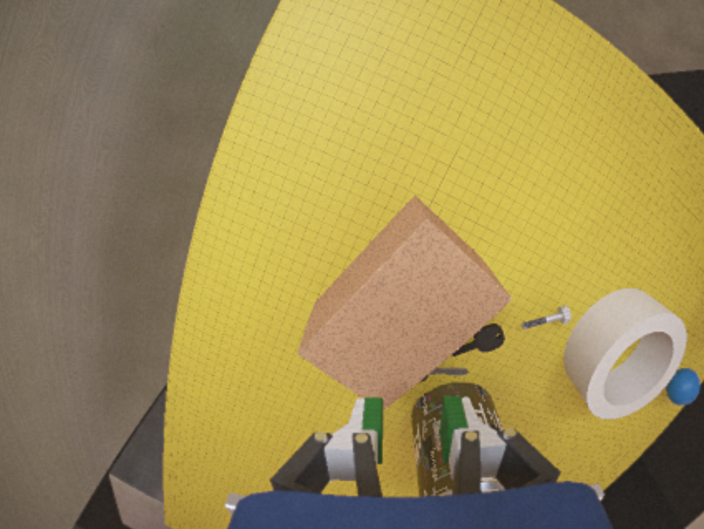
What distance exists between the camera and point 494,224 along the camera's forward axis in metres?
0.229

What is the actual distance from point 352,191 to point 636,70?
0.776 feet

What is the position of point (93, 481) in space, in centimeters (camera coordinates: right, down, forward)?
(-47.1, 38.7, 43.7)

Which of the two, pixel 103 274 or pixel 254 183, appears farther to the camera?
pixel 103 274

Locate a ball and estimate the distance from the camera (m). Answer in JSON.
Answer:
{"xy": [683, 387], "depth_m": 0.238}

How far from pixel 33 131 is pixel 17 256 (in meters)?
0.104

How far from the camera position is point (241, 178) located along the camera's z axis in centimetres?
23.0

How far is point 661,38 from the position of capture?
15.19 inches

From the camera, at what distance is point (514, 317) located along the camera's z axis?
0.253m

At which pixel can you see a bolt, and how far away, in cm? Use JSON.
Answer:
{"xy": [559, 314], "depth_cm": 24.1}

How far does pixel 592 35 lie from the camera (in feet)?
0.561

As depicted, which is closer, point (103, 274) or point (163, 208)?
point (103, 274)

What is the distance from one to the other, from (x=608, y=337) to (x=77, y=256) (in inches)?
19.37

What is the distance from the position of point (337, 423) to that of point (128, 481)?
917mm

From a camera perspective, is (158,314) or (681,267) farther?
(158,314)

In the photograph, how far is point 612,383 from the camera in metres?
0.254

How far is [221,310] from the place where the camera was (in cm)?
27.0

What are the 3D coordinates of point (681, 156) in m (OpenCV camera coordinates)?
(0.269, -0.087, 0.191)

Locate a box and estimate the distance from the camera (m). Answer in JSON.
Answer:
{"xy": [401, 307], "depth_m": 0.183}

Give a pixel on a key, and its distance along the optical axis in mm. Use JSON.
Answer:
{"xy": [484, 340], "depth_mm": 259}

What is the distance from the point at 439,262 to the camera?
172 millimetres
